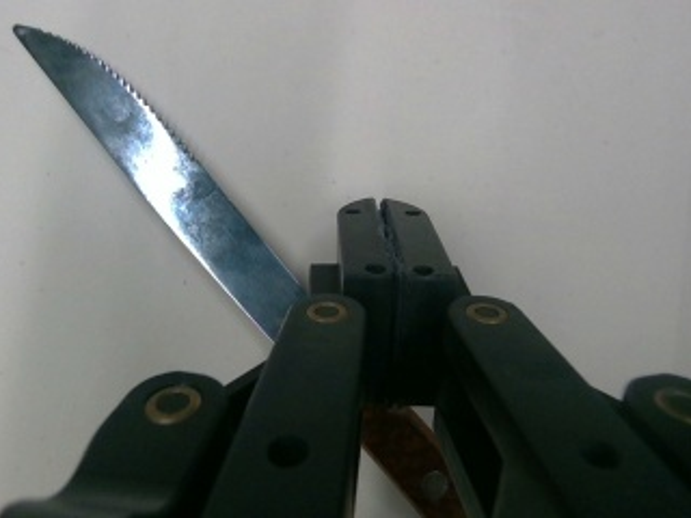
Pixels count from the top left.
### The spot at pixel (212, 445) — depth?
Approximately 5.5 centimeters.

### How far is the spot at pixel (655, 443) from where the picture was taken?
About 5.4 centimeters.

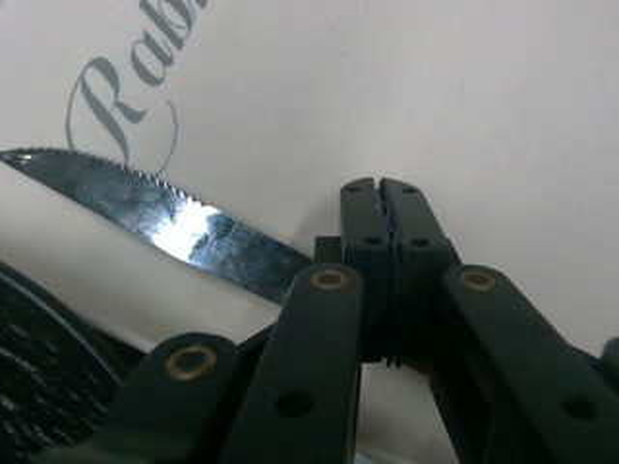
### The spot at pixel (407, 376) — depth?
Approximately 10.6 centimeters.

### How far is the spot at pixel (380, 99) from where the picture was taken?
About 11.2 centimeters.

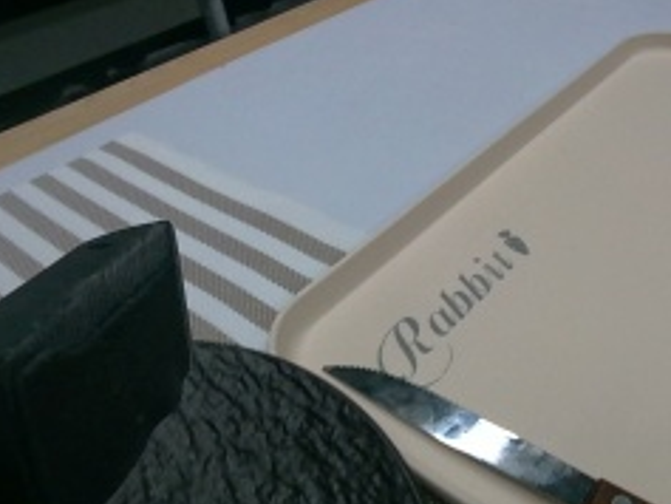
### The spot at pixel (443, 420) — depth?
Approximately 21.1 centimeters.

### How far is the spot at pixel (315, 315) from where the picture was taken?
About 26.2 centimeters.

